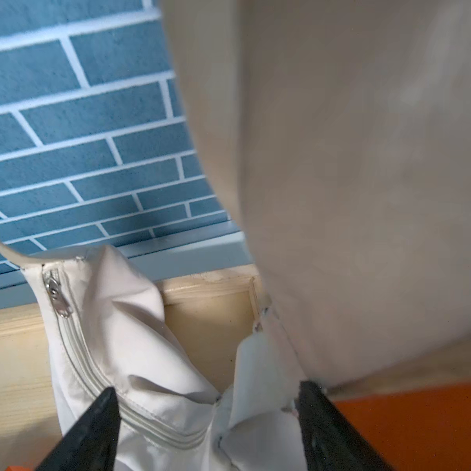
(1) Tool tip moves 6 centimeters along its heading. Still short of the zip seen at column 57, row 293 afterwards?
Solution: Yes
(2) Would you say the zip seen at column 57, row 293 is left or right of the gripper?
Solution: Left
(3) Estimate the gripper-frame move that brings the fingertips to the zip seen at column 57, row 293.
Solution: 10.1 centimeters left / 2.2 centimeters down / 8.4 centimeters forward
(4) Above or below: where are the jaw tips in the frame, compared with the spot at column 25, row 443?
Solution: Above
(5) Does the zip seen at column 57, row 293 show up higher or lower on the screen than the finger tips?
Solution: Higher
